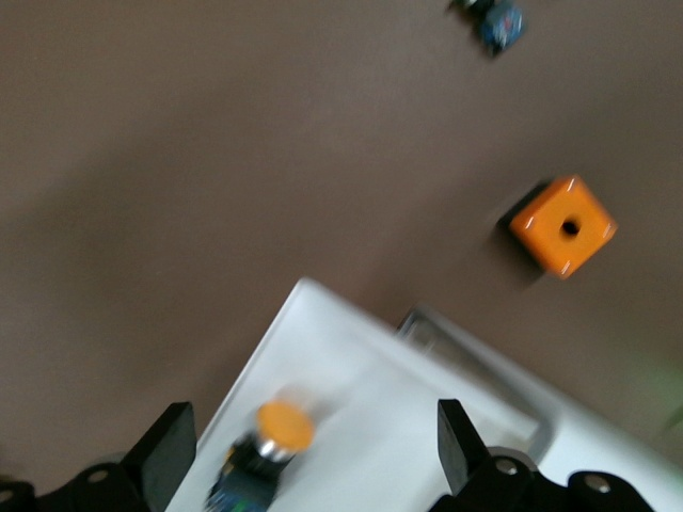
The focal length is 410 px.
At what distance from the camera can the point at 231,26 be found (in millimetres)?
438

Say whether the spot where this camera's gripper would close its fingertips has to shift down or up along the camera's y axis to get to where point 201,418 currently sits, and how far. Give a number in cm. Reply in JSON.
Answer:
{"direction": "down", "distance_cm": 13.8}

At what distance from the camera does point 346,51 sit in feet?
1.476

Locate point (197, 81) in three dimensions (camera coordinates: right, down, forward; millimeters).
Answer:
(-158, -190, 444)

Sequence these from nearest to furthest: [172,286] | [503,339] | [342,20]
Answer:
[342,20] < [172,286] < [503,339]

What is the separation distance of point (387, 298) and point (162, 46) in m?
0.372

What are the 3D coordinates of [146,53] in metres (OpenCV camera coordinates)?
(-0.210, -0.217, 0.436)

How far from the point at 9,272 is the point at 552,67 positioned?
658 millimetres

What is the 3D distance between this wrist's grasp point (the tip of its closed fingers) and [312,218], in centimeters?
33.0

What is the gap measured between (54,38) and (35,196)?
16.7 cm

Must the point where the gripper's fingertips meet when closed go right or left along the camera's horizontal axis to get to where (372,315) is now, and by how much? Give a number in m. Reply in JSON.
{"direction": "right", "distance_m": 0.045}

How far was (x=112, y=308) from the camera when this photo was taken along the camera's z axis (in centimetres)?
47.4

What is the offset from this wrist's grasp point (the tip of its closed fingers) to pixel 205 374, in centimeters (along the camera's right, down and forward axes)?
(-15.5, 8.1, 33.0)

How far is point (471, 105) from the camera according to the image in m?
0.468

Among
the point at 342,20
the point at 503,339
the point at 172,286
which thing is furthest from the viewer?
the point at 503,339

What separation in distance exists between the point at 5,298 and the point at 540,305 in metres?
0.629

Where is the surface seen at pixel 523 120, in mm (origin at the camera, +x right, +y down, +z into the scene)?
(208, -159, 475)

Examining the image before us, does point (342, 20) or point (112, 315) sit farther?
point (112, 315)

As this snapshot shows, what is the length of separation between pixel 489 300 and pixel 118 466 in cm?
46.1

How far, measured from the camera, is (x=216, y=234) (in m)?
0.470

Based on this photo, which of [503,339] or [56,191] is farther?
[503,339]

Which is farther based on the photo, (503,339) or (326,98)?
(503,339)

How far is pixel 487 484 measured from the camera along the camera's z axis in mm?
97

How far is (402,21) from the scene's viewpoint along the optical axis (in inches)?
17.69

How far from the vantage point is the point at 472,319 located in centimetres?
50.6

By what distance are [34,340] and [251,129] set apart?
0.350m

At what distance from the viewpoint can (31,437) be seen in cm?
49.0
